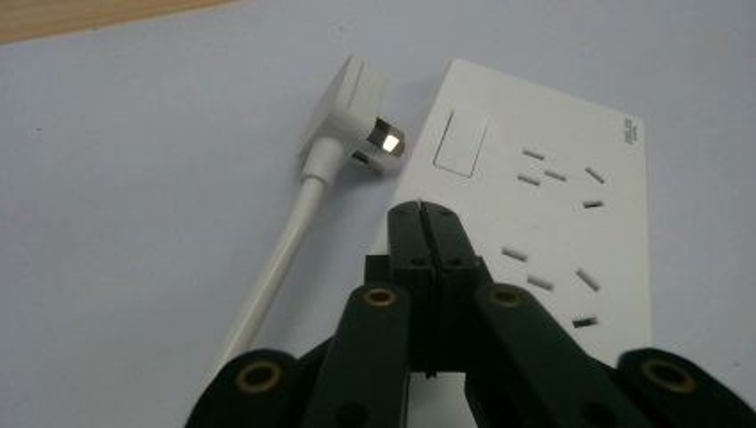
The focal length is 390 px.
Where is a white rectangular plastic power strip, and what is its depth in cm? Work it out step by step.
Position in the image: (528, 157)
Edges: (415, 148), (646, 252)
Span in the image = sqrt((646 - 415)^2 + (252 - 148)^2) = 253 px
Physical span ≈ 8.3 cm
Depth = focal length * physical span / span in the image = 390 * 8.3 / 253 = 12.8 cm
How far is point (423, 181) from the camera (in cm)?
13.0
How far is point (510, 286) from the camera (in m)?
0.074
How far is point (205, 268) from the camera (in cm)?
13.2
